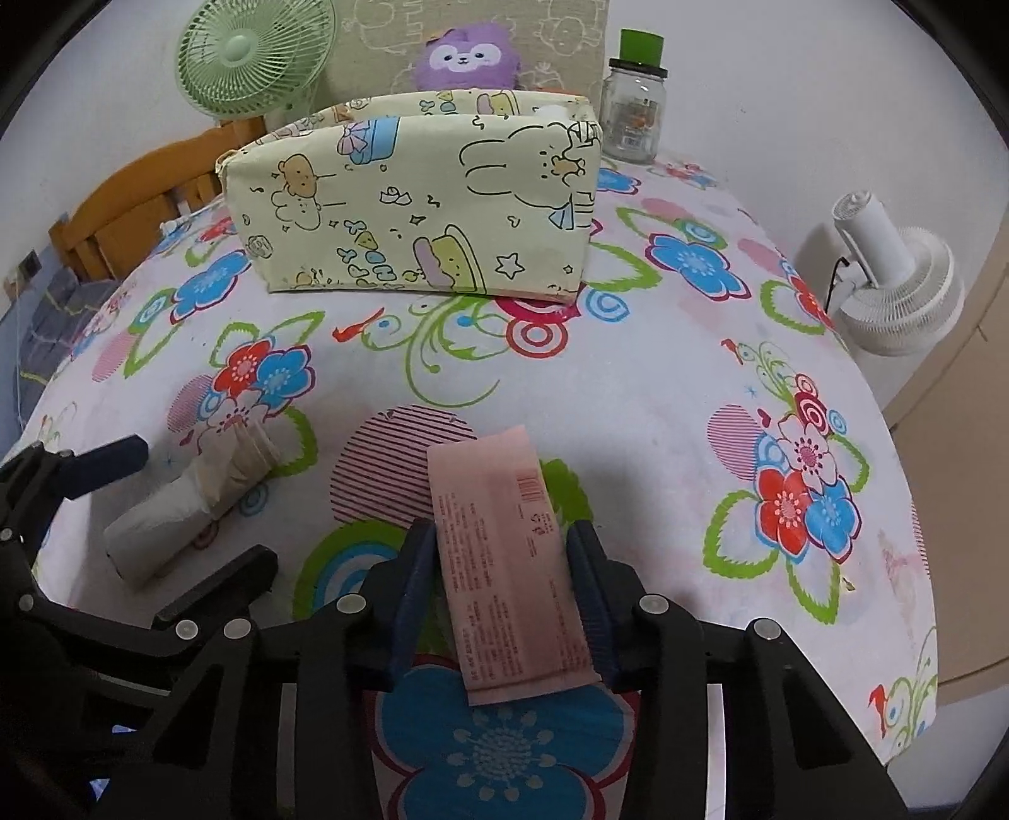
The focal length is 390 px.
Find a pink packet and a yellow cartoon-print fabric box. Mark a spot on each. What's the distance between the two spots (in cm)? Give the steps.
Pink packet: at (516, 624), depth ≈ 10.1 cm
Yellow cartoon-print fabric box: at (478, 197), depth ≈ 14.5 cm
Difference in the image plane ≈ 15.6 cm
Depth difference = 14.5 − 10.1 = 4.4 cm
Distance = √(difference in the image plane² + depth difference²) = √(15.6² + 4.4²) = 16.2 cm
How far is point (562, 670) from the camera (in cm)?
9.5
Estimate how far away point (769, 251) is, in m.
0.264
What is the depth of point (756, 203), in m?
0.478
